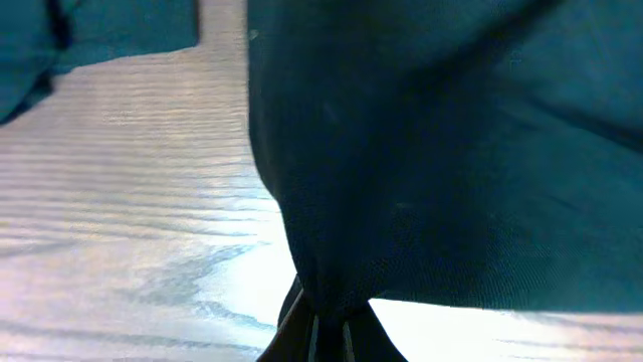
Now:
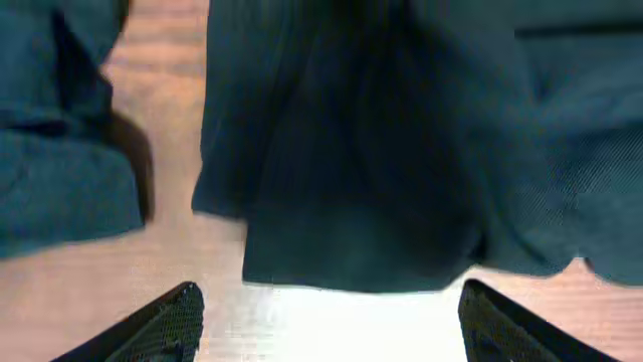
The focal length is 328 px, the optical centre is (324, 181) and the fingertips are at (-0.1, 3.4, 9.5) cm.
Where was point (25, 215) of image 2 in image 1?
[100, 26]
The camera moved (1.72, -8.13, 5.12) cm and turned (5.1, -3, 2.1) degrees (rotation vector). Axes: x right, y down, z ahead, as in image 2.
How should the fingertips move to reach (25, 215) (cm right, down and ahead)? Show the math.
Same point in image 1: (100, 26)
Lens distortion: small
With the camera's turn undone = (100, 26) rotated by (-5.1, 3, -2.1) degrees = (127, 72)
Disparity in y = 72 - 215 = -143 px
Pixels from centre = 72 - 181 = -109 px
Depth = (focal length · move down - pixels from centre · move ahead) / disparity = (328 · (-8.13) - (-109) · 5.12) / (-143) = (-2666.64 - (-558.08)) / (-143) = -2108.56 / (-143) = 14.7 cm
Right of the camera ≈ -13.6 cm
Down from the camera ≈ 1.6 cm
Offset = (right, down, depth) - fingertips = (-13.6, 1.6, 14.7) - (-0.1, 3.4, 9.5) = (-13.5, -1.8, 5.2) cm
If I closed now, would that point be between the fingertips? no
